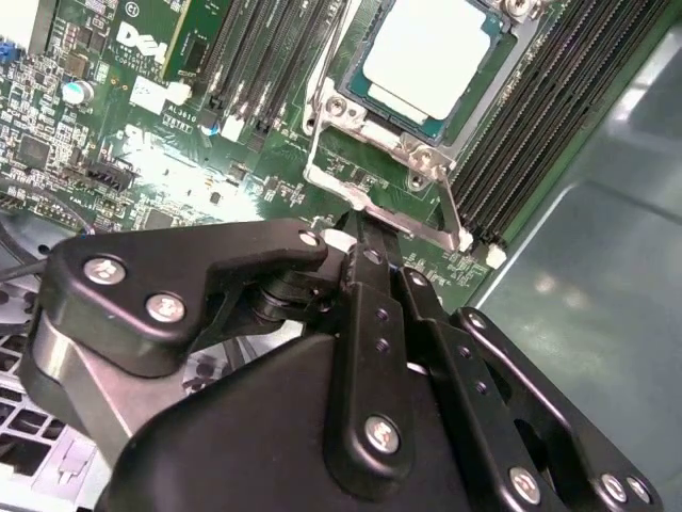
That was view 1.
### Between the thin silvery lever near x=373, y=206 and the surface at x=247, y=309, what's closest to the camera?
The surface at x=247, y=309

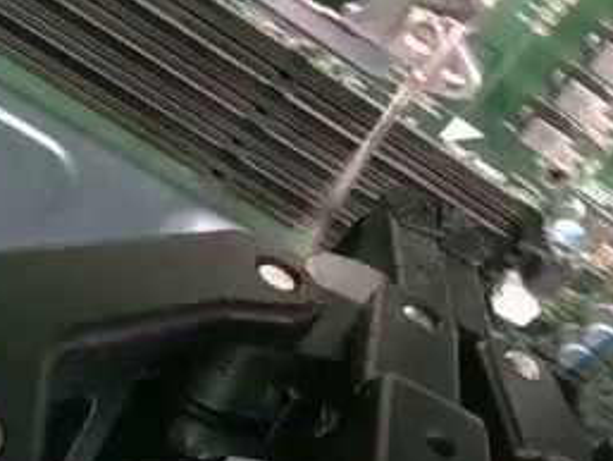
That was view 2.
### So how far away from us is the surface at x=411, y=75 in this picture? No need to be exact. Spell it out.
Eight inches

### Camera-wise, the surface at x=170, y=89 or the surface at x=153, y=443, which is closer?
The surface at x=153, y=443

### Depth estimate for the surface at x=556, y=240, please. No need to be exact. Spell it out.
Eight inches

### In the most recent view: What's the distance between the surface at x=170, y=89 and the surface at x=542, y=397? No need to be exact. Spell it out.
Five inches

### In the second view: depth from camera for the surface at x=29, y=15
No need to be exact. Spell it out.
Eight inches

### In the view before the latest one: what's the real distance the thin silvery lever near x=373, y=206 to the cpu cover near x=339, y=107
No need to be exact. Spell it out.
Two inches

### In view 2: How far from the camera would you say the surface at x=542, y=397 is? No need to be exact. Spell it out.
Five inches

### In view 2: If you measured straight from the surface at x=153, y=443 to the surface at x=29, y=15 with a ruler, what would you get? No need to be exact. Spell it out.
Five inches

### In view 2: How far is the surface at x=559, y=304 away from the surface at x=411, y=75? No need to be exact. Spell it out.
Three inches

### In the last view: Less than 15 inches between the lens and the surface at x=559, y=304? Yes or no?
Yes

